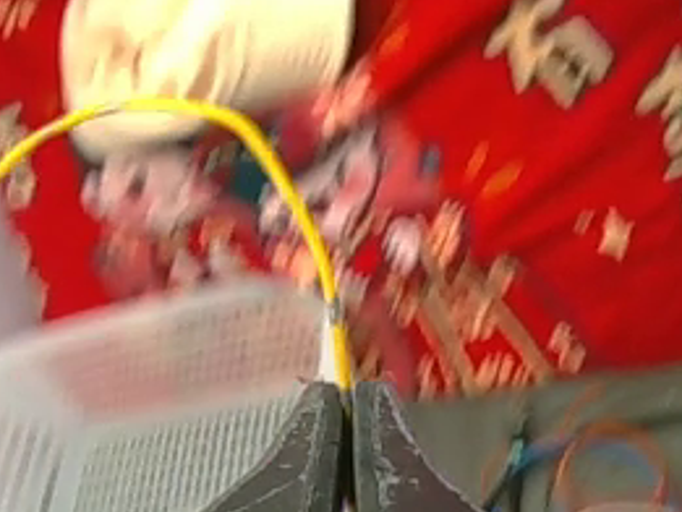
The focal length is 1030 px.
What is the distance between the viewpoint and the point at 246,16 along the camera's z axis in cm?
61.7

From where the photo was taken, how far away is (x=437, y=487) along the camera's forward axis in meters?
0.102

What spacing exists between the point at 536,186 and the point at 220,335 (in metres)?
0.299

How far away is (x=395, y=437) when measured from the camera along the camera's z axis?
11.7 centimetres

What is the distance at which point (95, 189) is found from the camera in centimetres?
78.6

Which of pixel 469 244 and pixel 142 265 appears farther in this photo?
pixel 142 265

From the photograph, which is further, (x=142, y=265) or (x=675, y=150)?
(x=142, y=265)

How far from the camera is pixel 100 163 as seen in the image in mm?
783

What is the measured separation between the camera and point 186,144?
747 millimetres

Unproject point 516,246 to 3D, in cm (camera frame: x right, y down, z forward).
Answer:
(10.7, -0.6, 62.2)

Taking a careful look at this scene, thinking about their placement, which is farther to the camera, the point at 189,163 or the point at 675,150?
the point at 189,163

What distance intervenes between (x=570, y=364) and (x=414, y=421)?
0.130m

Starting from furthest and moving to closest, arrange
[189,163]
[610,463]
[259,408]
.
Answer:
[259,408] → [189,163] → [610,463]

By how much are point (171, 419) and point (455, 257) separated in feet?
1.117

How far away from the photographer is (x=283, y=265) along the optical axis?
2.286 ft

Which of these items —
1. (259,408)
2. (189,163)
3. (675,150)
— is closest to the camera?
(675,150)

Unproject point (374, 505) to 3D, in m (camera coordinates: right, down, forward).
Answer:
(0.003, 0.024, 0.097)

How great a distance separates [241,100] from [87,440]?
0.381 meters

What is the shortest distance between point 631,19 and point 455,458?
31.5cm

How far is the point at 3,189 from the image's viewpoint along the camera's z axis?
2.808 ft

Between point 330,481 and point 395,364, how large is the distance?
0.641 m

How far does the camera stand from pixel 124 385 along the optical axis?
853mm

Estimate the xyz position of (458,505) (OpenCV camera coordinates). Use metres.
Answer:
(0.011, 0.024, 0.097)
